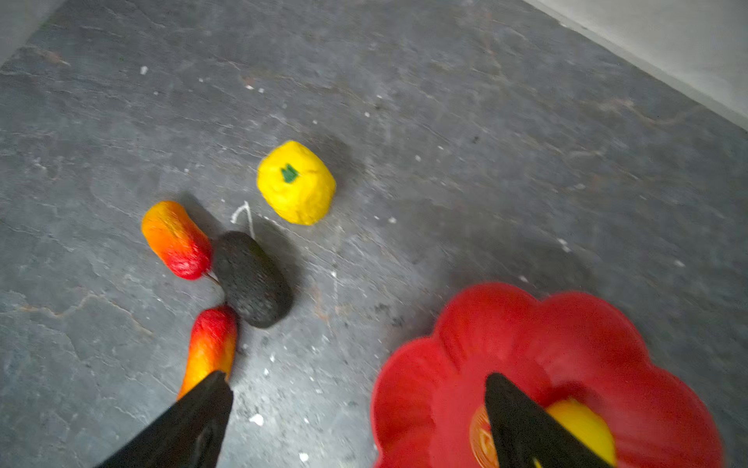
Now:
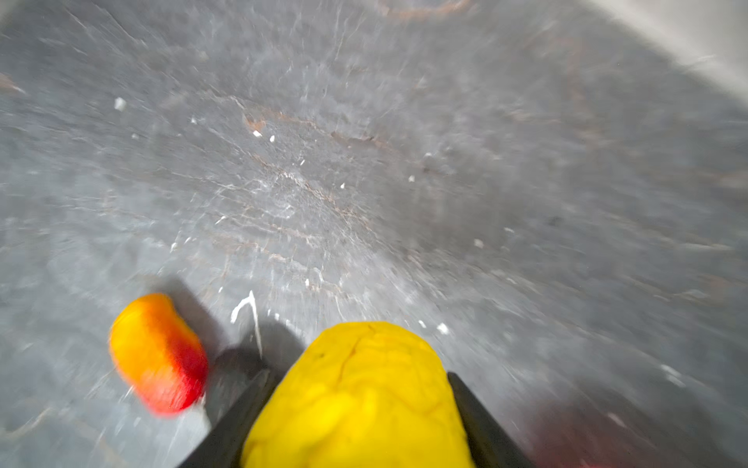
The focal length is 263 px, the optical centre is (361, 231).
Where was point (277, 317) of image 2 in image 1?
[266, 219]
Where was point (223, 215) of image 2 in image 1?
[224, 147]
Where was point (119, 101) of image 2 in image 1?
[144, 68]
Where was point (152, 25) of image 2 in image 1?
[169, 13]
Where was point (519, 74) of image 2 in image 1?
[445, 37]
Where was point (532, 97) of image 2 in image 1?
[455, 53]
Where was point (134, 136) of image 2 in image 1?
[156, 93]
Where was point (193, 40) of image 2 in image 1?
[200, 22]
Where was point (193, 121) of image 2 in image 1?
[200, 80]
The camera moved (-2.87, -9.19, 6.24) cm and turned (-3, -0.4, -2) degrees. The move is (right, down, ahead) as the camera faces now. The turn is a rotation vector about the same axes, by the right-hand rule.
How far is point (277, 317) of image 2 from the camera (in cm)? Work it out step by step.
Match in image 1: (266, 219)
Lens distortion: small
Corrected for the turn = (266, 219) rotated by (3, 0.4, 2) degrees = (268, 202)
Parallax in y = 202 - 317 = -115 px
Pixels from centre = 202 - 231 = -29 px
Depth = (focal length * move down - pixels from centre * move ahead) / parallax = (263 * (-9.19) - (-29) * 6.24) / (-115) = (-2416.97 - (-180.96)) / (-115) = -2236.01 / (-115) = 19.4 cm
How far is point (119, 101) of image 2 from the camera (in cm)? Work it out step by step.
Match in image 1: (144, 68)
Lens distortion: small, but non-square pixels can throw off triangulation
Estimated depth ≈ 22.5 cm
